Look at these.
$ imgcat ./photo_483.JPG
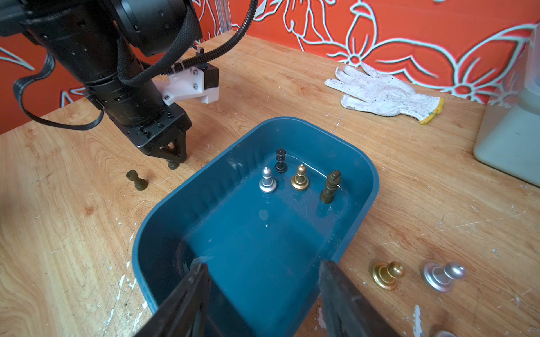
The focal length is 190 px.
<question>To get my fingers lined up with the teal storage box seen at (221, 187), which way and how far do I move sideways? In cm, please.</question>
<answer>left by 6.0 cm</answer>
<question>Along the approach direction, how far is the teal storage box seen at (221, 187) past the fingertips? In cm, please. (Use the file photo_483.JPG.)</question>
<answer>15.7 cm</answer>
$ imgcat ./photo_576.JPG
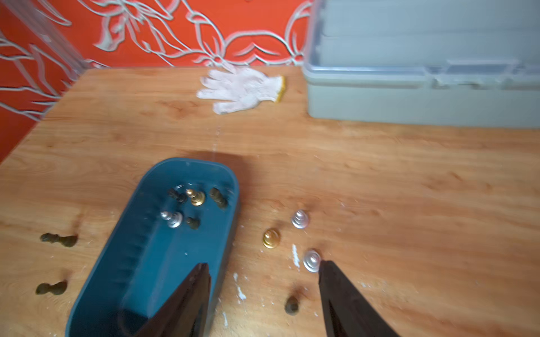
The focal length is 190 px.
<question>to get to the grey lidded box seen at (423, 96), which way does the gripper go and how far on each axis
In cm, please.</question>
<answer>right by 23.8 cm, up by 4.6 cm, forward by 23.6 cm</answer>
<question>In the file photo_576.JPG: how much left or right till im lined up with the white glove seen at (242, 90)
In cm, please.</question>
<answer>left by 5.6 cm</answer>
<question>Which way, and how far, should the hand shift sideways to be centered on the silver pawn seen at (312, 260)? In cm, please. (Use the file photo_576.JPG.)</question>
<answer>right by 6.5 cm</answer>
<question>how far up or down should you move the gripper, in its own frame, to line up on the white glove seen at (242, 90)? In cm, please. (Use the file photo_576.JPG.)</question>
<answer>up by 3.3 cm</answer>
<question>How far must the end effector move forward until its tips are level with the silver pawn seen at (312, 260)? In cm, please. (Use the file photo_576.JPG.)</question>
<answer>11.8 cm</answer>
